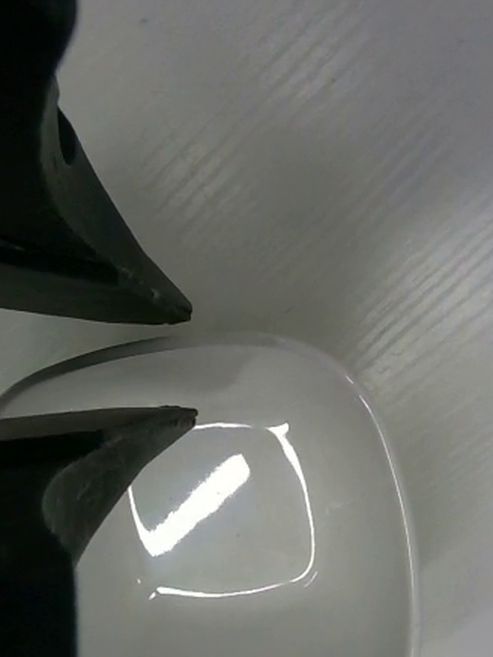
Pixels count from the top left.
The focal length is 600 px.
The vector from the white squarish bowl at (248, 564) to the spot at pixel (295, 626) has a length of 0.022 metres.
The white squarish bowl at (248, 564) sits 0.164 metres from the camera.
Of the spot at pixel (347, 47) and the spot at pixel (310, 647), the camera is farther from the spot at pixel (347, 47).
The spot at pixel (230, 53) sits 0.170 metres from the camera.
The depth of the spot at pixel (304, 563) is 0.160 metres.
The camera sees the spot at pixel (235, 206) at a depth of 0.171 metres.
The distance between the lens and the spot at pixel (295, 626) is 0.150 metres.
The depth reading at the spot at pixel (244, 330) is 0.172 metres.
